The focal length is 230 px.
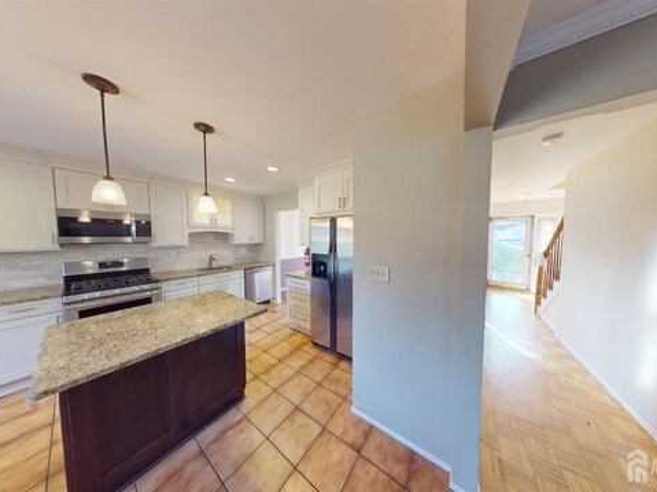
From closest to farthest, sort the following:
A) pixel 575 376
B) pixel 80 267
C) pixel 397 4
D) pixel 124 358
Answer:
pixel 397 4 < pixel 124 358 < pixel 575 376 < pixel 80 267

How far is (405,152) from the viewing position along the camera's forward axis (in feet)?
4.84

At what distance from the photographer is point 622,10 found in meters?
0.89

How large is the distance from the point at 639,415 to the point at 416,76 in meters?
2.95

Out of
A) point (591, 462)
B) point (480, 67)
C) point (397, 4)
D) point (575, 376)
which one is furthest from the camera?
point (575, 376)

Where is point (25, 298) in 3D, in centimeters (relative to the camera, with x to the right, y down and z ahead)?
(-276, 47, 220)

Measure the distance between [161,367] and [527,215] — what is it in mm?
6953

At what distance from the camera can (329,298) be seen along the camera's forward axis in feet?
8.71

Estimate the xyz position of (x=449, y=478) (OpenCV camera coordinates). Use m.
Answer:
(0.72, 1.38, 1.36)

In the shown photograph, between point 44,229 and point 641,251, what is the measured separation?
546 centimetres

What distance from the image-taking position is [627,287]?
6.40ft

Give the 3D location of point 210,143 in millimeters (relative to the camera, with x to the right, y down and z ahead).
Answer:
(-1089, -959, 2192)

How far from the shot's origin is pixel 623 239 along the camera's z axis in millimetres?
2009

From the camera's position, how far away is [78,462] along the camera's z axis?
1.17 meters

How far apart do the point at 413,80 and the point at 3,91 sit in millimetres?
2455

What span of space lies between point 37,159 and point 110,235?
91cm

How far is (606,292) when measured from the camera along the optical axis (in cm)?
221

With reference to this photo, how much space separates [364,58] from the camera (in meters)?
1.17

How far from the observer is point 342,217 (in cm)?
244

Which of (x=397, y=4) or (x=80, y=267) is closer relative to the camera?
(x=397, y=4)

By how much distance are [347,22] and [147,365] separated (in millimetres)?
2055

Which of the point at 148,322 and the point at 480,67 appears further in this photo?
the point at 148,322

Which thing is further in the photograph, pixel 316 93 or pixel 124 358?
pixel 316 93
